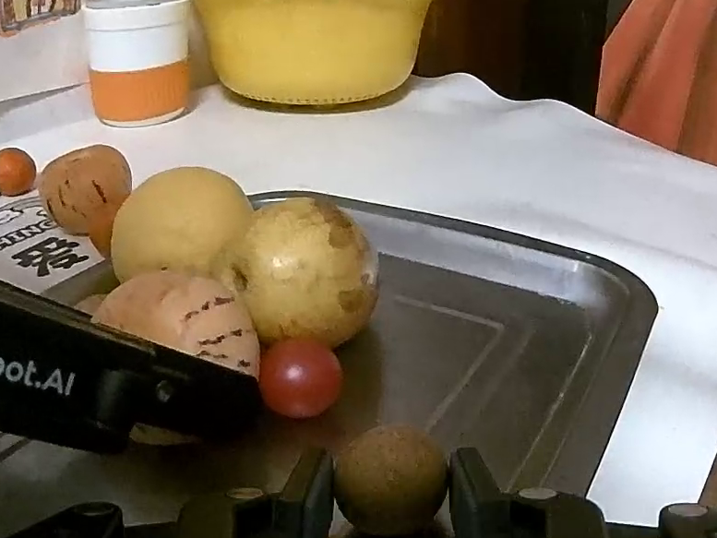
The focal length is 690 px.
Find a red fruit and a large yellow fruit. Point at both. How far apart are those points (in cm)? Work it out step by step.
Red fruit: at (298, 370), depth ≈ 19.0 cm
Large yellow fruit: at (303, 266), depth ≈ 20.1 cm
Offset across the image ≈ 2.9 cm
Depth offset = 20.1 - 19.0 = 1.1 cm
Straight-line distance = √(offset across the image² + depth offset²) = √(2.9² + 1.1²) = 3.1 cm
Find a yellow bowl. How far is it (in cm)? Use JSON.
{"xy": [344, 45], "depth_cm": 46.9}
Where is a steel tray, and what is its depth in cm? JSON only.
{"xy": [508, 345], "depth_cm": 24.2}
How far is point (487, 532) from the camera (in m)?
0.10
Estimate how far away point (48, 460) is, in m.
0.18
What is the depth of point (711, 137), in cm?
71.0
